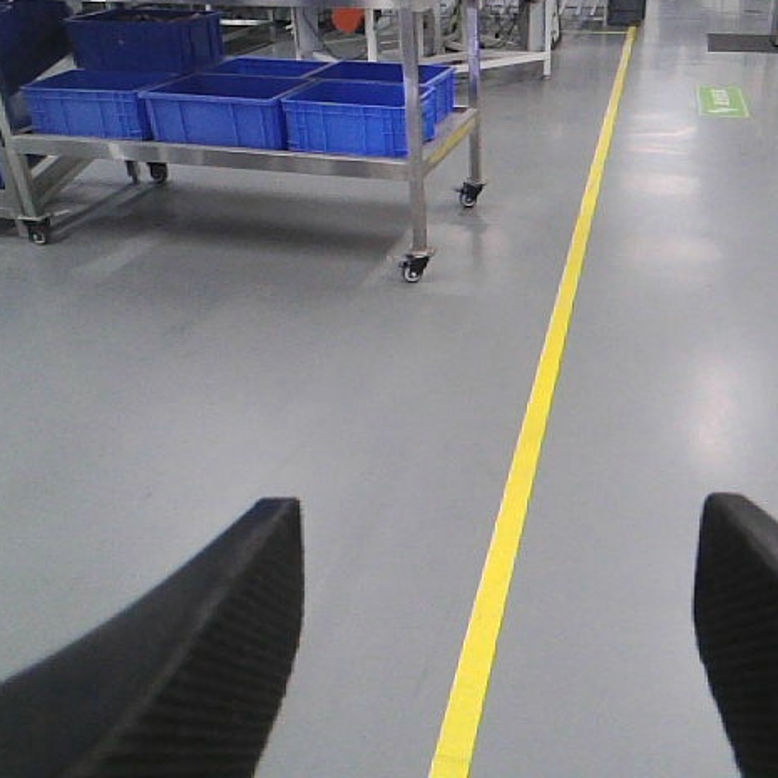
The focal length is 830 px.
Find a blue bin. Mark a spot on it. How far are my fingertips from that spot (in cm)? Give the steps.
Where the fingertips would meet: at (498, 555), depth ≈ 12.0 cm
Blue bin: at (204, 107), depth ≈ 263.1 cm
Ahead = object depth − fingertip depth = 263.1 − 12.0 = 251.1 cm
Right of the fingertips ≈ -92.6 cm
Down from the fingertips ≈ -79.5 cm
Distance = √(ahead² + right² + down²) = √(251.1² + (-92.6)² + (-79.5)²) = 279.2 cm
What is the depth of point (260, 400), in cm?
207.5
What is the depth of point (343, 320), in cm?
246.0
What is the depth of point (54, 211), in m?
3.23
